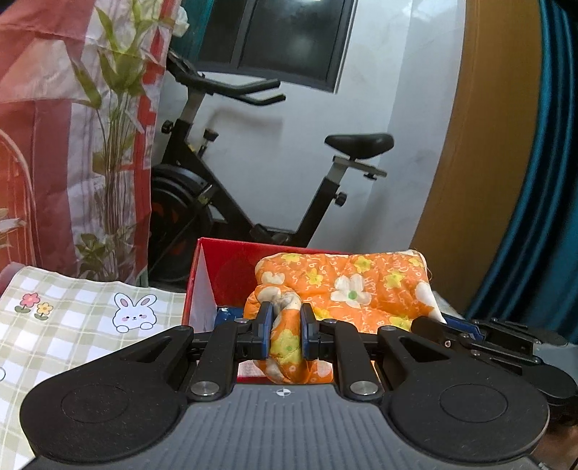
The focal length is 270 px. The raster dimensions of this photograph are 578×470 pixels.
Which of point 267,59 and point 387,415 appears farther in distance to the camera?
point 267,59

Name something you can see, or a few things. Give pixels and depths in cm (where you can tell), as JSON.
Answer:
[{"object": "open red strawberry box", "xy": [231, 263], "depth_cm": 38.4}, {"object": "blue curtain", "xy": [542, 180]}, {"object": "black exercise bike", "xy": [221, 191], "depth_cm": 98.4}]

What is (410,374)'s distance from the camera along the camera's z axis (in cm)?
6.2

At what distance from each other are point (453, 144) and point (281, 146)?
77.4 centimetres

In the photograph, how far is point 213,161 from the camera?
119.6 cm

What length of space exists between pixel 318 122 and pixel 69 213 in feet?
3.403

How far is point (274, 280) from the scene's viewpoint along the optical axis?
0.217m

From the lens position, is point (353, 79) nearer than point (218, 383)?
No

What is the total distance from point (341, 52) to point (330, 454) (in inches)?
55.20

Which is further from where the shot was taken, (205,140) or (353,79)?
(353,79)

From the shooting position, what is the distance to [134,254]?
831mm

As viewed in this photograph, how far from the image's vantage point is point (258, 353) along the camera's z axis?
3.76 inches

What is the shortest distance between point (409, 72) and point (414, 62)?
5.9 centimetres

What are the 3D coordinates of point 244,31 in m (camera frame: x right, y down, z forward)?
(-0.206, -1.077, 1.037)

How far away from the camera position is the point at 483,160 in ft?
1.861

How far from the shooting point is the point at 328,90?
1086 millimetres

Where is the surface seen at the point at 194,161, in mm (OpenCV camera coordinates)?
(-333, -311, 925)

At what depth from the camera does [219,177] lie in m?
1.224
